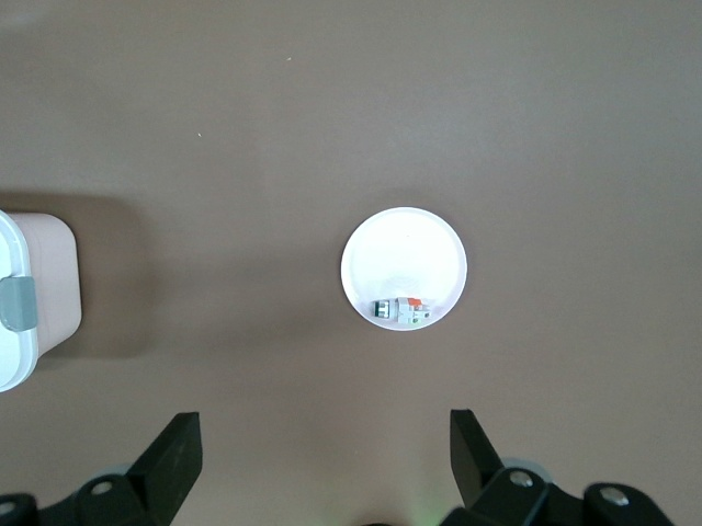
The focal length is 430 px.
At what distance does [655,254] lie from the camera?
63.1 cm

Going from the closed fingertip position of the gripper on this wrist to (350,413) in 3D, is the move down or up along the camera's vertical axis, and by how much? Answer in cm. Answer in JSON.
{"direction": "down", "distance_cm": 18.1}

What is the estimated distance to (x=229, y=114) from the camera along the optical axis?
60.7cm

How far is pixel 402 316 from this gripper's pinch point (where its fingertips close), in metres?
0.471

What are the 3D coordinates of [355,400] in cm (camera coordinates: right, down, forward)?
(0.4, 21.8, 68.0)

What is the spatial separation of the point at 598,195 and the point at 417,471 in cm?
51.9

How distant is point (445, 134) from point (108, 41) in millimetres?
495

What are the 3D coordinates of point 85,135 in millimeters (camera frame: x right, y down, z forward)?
(-393, -190, 615)

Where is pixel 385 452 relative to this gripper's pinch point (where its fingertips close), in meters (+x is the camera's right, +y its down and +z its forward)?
(0.064, 0.249, 0.532)

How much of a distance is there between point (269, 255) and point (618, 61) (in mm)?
567

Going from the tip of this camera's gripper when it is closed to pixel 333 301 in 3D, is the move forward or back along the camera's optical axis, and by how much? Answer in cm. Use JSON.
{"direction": "forward", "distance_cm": 48.9}

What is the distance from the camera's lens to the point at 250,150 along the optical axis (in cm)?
61.5

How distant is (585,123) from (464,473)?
61.4cm

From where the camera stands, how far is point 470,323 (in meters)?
0.655

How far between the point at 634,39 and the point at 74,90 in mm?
792

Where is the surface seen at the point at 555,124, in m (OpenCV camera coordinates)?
(0.288, -0.200, 0.601)

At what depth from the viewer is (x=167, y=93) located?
603 millimetres

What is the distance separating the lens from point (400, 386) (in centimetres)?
67.5

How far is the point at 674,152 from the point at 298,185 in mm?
543

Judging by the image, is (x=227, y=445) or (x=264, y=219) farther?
(x=227, y=445)

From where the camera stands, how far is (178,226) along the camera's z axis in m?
0.636

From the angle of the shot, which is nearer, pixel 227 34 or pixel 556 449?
pixel 227 34

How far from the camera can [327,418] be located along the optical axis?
68.7 centimetres

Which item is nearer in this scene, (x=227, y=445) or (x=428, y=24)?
(x=428, y=24)

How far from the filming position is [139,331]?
66.7 centimetres
